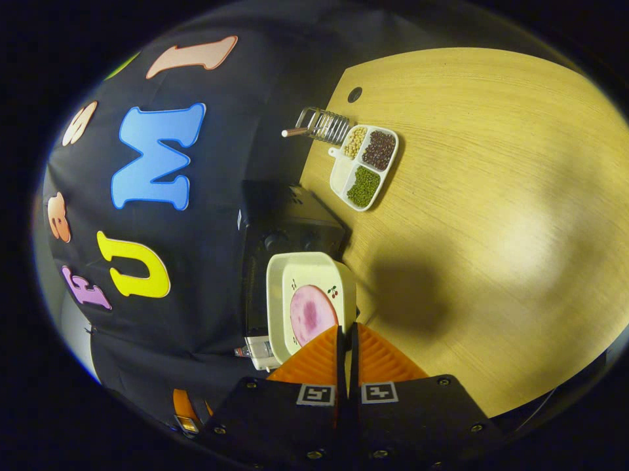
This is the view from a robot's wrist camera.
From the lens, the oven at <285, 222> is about 13 in away.
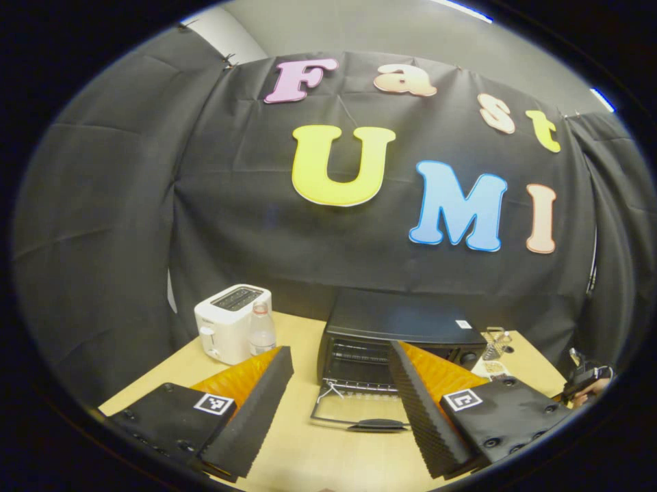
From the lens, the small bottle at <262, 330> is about 16 in away.
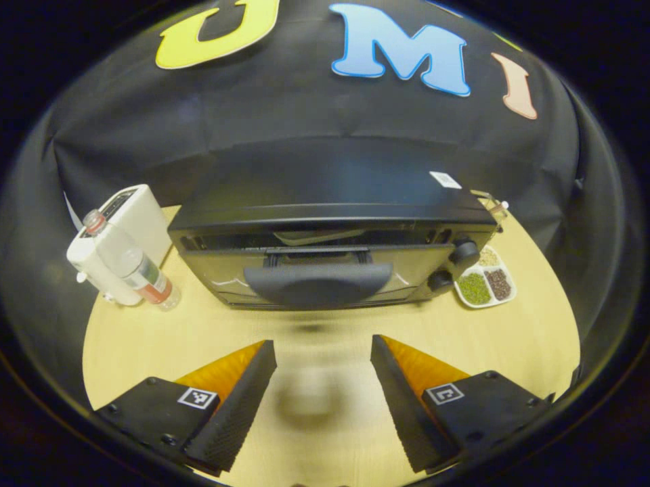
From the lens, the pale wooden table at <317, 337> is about 10 in away.
